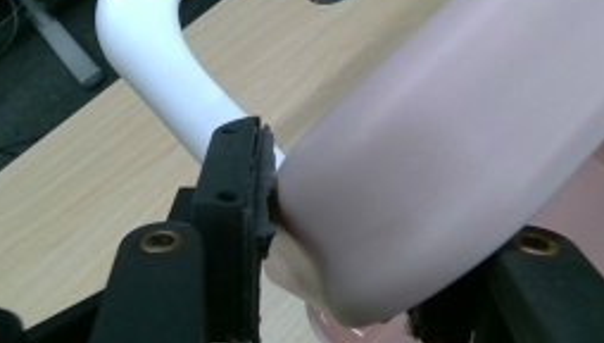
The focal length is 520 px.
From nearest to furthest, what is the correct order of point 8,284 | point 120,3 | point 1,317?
point 1,317 < point 120,3 < point 8,284

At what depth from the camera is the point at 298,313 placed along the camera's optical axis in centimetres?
33.6

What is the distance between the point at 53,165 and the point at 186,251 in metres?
0.43

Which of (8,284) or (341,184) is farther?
(8,284)

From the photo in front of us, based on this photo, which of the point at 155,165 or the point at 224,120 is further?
the point at 155,165

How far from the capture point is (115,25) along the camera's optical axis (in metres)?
0.12

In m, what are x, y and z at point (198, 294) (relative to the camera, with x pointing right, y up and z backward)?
(-0.012, -0.015, -0.062)

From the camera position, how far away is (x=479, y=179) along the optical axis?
2.98 inches

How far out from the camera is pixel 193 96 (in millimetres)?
124

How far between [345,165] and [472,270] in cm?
2.5

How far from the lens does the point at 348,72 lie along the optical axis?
43.2 cm

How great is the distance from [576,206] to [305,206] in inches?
12.14

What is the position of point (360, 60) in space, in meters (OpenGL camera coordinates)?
(0.049, 0.094, -0.435)

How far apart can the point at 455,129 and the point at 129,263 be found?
49 millimetres

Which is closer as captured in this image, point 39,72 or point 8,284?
point 8,284

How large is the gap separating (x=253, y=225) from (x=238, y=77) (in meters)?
0.39

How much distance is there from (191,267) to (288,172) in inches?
0.94

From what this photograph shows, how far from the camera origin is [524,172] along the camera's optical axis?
3.00 inches

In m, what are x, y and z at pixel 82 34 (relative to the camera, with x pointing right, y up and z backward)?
(-0.693, 0.431, -1.565)

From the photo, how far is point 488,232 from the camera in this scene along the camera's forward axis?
2.98 inches

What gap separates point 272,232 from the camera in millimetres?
81

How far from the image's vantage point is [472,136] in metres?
0.08

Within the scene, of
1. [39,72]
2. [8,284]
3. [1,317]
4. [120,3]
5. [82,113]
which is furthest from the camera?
[39,72]
